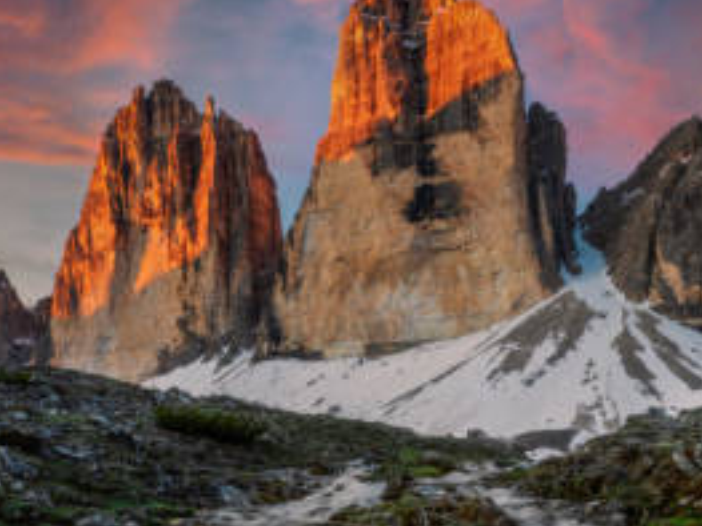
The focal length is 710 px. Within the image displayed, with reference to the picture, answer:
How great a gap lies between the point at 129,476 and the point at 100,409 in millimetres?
12926

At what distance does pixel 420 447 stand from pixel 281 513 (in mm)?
36883

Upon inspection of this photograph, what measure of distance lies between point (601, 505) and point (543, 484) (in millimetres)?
6547

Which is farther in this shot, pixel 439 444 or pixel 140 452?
pixel 439 444

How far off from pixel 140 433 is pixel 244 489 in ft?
22.8

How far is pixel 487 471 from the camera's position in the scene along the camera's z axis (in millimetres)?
43200

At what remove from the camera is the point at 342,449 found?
4589 centimetres

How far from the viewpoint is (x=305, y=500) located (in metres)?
25.5

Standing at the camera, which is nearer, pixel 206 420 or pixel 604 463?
pixel 604 463

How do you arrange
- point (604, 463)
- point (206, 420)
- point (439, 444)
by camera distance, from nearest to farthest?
point (604, 463), point (206, 420), point (439, 444)

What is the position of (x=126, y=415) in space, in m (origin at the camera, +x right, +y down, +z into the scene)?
(-10.87, 7.70, 34.85)

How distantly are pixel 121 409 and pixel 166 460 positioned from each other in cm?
1048

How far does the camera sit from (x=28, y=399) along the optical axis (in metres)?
35.1

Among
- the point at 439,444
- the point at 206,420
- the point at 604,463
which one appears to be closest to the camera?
the point at 604,463

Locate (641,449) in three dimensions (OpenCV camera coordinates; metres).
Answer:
(10.94, 7.12, 25.25)

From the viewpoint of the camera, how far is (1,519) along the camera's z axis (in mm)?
16553

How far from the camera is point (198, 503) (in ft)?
75.0

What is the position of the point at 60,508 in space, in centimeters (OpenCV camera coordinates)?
(-742, 643, 1811)

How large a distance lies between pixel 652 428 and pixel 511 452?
3118 cm

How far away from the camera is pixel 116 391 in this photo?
4358cm

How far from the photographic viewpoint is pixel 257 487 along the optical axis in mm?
26467

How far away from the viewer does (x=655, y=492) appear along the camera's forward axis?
804 inches
